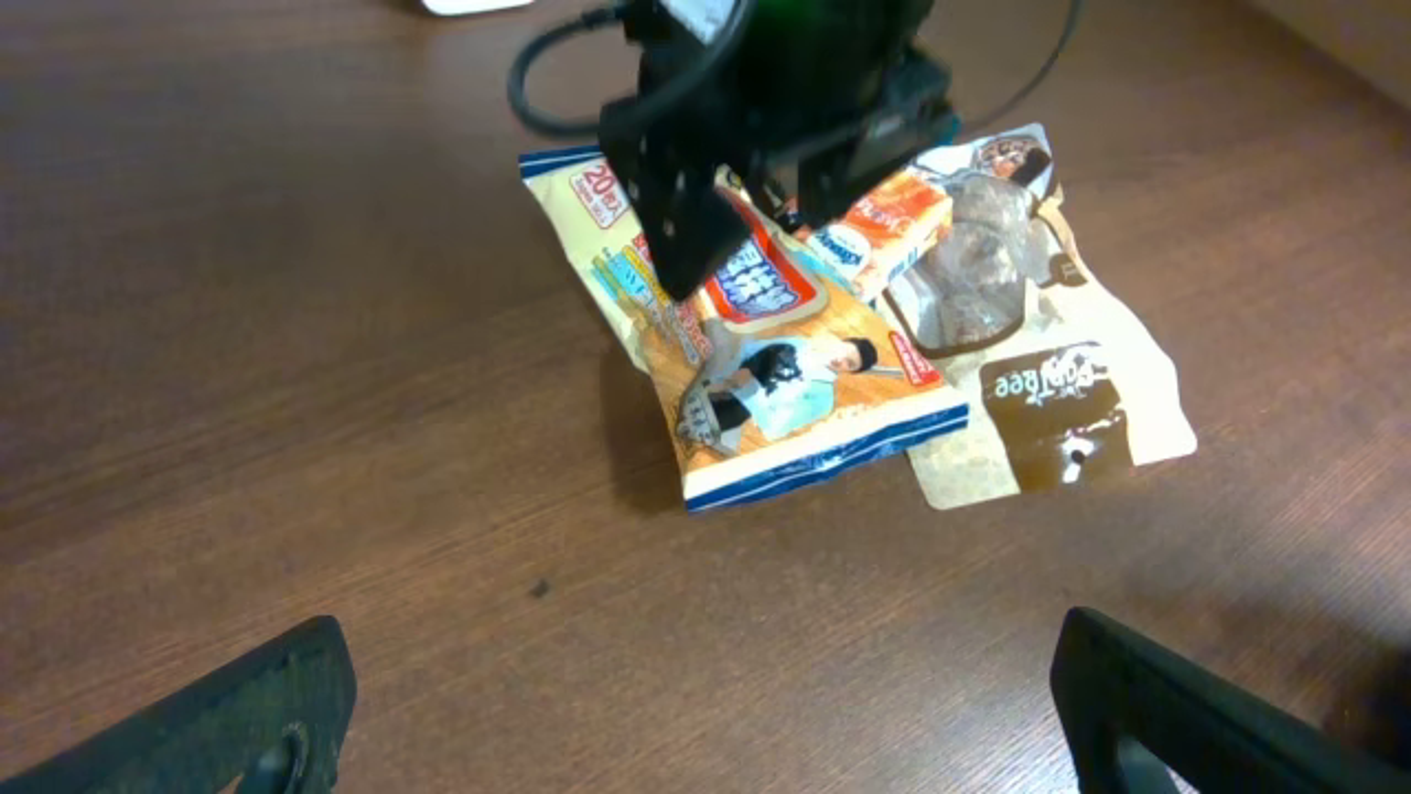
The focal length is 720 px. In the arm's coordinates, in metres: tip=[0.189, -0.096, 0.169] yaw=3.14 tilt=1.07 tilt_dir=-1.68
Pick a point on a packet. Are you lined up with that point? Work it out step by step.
Packet: at (801, 393)
Going straight down, the gripper lands: below the image
Offset right in the image ≈ 0.072 m
Offset up in the image ≈ 0.152 m
Image right, in the arm's axes = (cos(yaw), sin(yaw)) = (cos(3.14), sin(3.14)) = (-1.000, 0.002)
Image up, in the arm's axes = (-sin(yaw), cos(yaw)) = (-0.002, -1.000)
Move = offset right × image right + offset up × image up = 0.072 × (-1.000, 0.002) + 0.152 × (-0.002, -1.000) = (-0.072, -0.152) m
Goal = tip + move = (0.189, -0.096) + (-0.072, -0.152) = (0.117, -0.248) m
Distance to move = √((-0.072)² + (-0.152)²) = 0.168 m
Lined up (within 0.02 m)? 0.168 ≥ 0.02, so no
